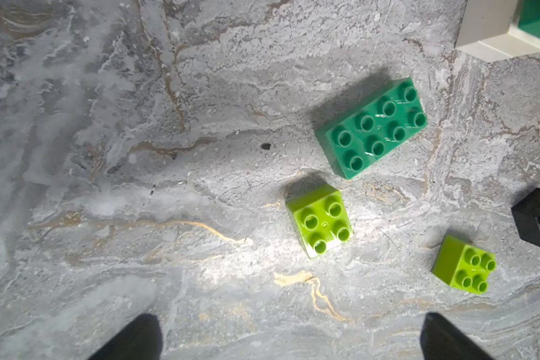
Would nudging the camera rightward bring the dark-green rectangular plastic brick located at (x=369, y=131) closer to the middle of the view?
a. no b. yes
b
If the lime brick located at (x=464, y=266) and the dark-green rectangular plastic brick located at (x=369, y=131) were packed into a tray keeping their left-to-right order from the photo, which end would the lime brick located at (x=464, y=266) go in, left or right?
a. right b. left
a
